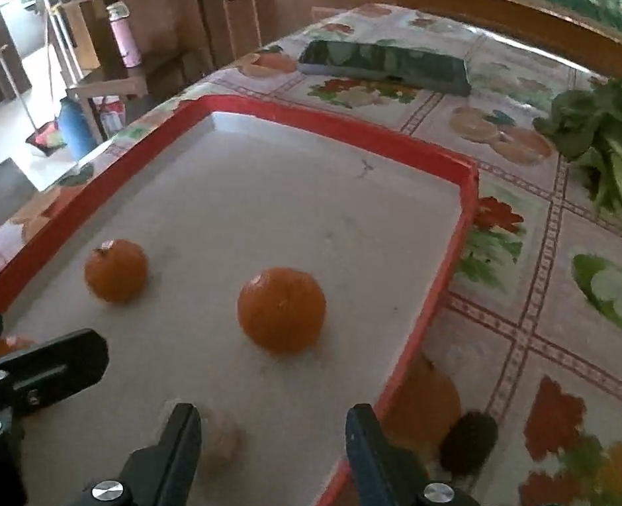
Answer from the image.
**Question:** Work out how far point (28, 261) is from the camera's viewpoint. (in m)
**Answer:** 0.192m

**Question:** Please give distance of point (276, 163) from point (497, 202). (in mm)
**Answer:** 144mm

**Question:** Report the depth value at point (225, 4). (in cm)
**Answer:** 116.8cm

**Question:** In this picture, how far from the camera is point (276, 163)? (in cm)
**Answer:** 26.3cm

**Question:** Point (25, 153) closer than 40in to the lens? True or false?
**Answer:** False

